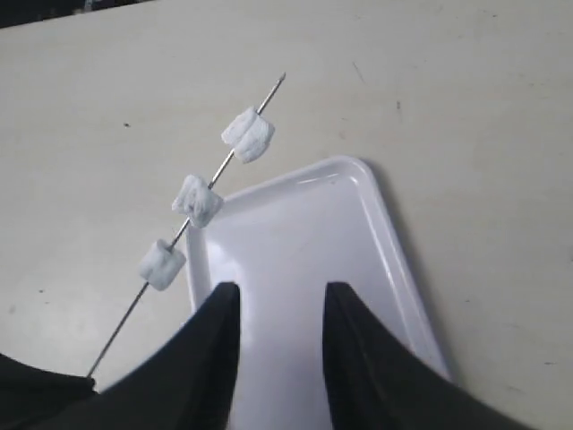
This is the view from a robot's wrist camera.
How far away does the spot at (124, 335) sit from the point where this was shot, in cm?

43.3 cm

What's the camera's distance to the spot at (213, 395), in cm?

8.1 cm

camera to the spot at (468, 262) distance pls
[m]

0.347 m

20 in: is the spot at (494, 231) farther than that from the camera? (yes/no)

No

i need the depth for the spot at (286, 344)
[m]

0.374 m

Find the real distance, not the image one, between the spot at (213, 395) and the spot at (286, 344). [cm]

30.7 cm

